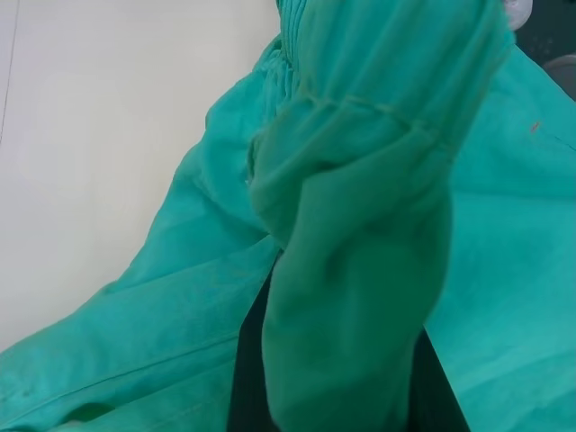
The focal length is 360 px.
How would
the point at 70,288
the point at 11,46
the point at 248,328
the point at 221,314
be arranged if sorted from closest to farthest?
the point at 248,328 < the point at 221,314 < the point at 70,288 < the point at 11,46

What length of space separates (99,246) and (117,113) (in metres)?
0.11

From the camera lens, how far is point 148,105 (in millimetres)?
269

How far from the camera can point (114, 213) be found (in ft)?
0.77

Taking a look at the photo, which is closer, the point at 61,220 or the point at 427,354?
the point at 427,354

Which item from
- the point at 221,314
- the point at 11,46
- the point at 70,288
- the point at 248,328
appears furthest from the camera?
the point at 11,46

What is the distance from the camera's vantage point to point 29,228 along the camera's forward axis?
0.804 ft

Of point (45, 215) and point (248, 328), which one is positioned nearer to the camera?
point (248, 328)

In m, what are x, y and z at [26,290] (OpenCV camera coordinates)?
(-0.171, 0.047, 0.228)

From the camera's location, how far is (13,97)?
30.8 centimetres

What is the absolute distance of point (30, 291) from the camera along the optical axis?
227mm

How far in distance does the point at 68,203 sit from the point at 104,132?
0.06 metres

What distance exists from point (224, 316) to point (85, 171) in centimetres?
21.6

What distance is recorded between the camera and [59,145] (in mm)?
271

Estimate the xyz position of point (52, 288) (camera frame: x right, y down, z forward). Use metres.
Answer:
(-0.151, 0.045, 0.225)

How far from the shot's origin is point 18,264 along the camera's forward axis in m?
0.24

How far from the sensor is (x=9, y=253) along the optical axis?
0.24 m

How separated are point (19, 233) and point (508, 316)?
0.953 feet

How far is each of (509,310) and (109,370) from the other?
0.12 m

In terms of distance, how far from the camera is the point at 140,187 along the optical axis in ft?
0.79

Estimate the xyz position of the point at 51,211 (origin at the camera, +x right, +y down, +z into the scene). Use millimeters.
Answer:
(-166, -4, 247)

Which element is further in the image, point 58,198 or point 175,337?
point 58,198
